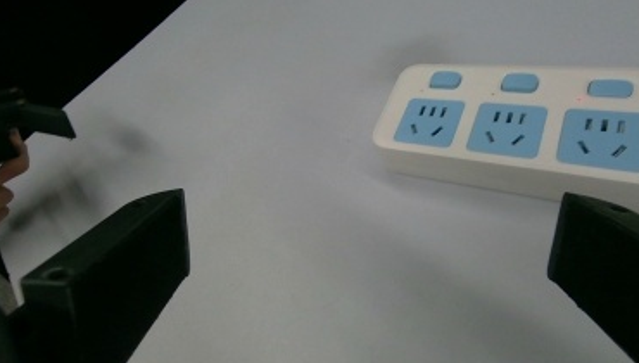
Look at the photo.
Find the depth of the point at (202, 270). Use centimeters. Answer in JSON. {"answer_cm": 26.1}
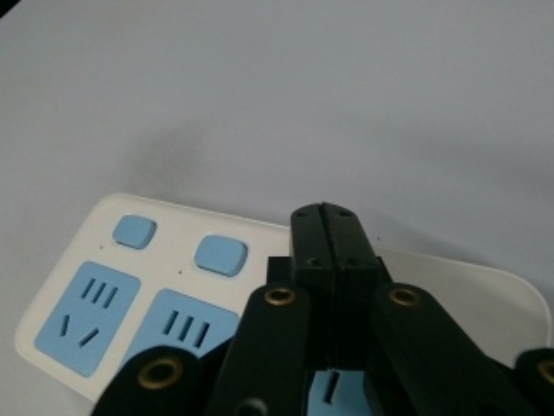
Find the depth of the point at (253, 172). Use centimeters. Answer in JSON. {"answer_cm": 17.5}
